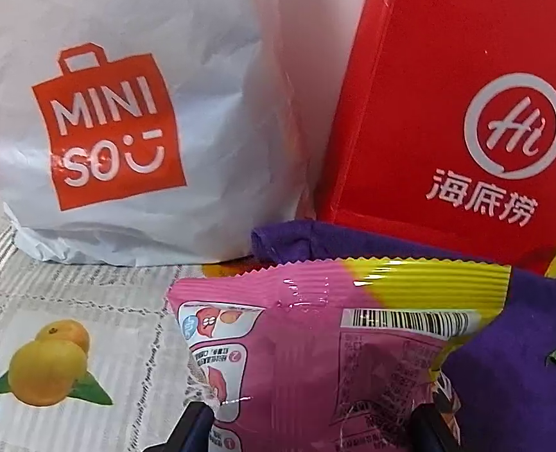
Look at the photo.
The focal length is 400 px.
When the spot at [36, 386] and the spot at [329, 253] are compared by camera distance, the farther is the spot at [329, 253].
Along the camera's viewing axis, the spot at [29, 386] is 18.8 centimetres out.
The camera sees the spot at [108, 260] at a depth of 27.9 centimetres.
A string stretched from the spot at [108, 260] to the spot at [29, 386] would measure 11.4 centimetres.
From the lens, the spot at [248, 432] is about 9.4 centimetres away.
The spot at [466, 378] has a depth from the camera of 23.6 centimetres.
